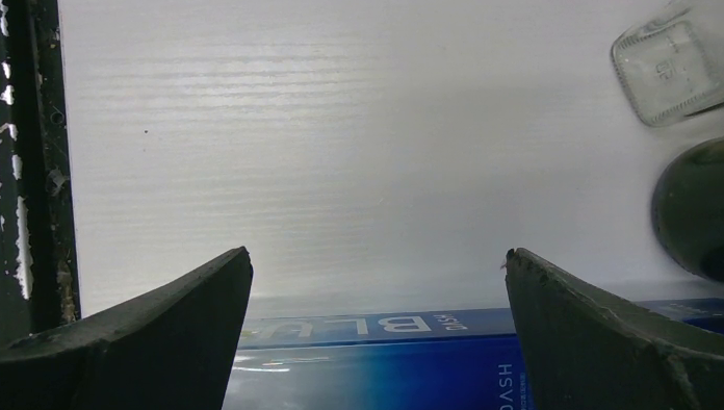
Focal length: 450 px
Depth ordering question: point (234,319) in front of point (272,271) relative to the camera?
yes

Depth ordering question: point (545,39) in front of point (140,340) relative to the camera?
no

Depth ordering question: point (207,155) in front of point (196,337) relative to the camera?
no

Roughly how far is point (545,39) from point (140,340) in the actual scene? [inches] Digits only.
9.1

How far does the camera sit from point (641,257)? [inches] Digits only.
9.0

